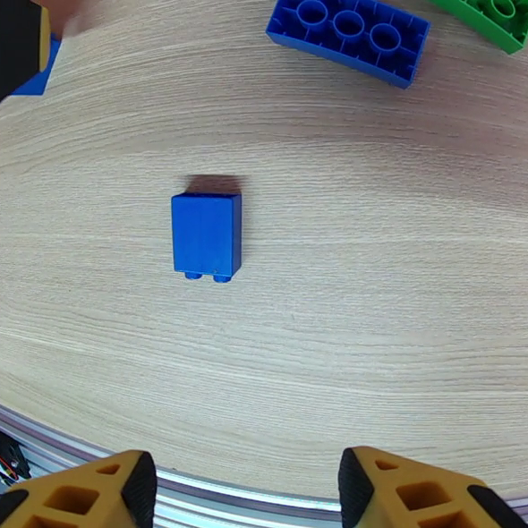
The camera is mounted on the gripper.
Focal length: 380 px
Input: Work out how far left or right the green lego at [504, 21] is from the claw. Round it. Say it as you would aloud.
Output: Right four inches
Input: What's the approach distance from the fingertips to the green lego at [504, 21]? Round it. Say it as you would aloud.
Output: Three inches
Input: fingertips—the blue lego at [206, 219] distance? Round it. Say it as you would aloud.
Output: Five inches
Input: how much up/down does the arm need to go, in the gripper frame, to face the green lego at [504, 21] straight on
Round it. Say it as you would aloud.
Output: Up six inches
